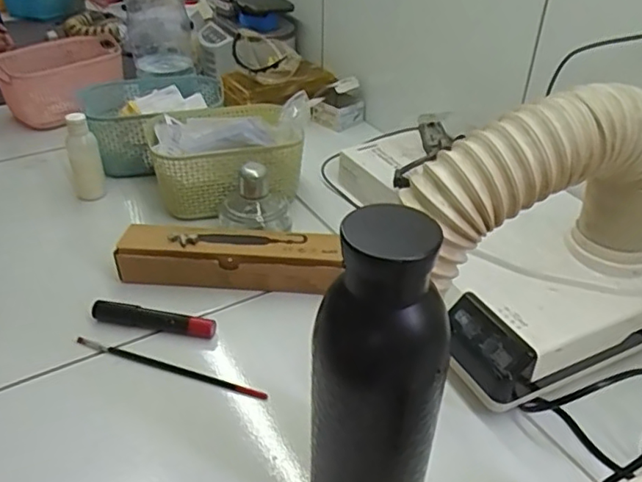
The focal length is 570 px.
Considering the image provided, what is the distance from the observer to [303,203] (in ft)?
2.21

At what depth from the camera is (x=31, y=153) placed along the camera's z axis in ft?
2.42

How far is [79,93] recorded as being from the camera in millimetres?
746

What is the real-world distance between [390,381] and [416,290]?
5.6 centimetres

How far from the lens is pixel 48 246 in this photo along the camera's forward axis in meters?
0.60

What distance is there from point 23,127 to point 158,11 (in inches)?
12.22

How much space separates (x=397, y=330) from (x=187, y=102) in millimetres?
551

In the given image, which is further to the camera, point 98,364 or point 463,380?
point 98,364

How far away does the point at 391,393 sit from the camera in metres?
0.29

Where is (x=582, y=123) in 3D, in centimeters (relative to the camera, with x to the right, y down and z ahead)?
(15.5, -6.9, 33.7)

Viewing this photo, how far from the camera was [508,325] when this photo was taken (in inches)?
16.19

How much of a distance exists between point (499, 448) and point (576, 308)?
0.12m

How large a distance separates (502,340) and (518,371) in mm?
24

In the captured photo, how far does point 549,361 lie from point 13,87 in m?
0.73

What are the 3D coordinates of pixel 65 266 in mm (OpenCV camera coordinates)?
(-257, 25, 573)

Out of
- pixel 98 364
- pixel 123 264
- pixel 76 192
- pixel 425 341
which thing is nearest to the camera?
pixel 425 341

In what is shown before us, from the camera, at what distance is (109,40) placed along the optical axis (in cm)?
95.9

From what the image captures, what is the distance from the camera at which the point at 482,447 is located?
43.1 cm

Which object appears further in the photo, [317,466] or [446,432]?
[446,432]

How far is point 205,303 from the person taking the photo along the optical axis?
1.722 ft

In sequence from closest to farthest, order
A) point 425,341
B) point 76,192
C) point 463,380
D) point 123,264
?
point 425,341 → point 463,380 → point 123,264 → point 76,192

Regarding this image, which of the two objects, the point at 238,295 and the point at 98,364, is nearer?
the point at 98,364

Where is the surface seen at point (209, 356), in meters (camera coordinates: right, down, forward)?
(-0.093, 0.097, 0.480)
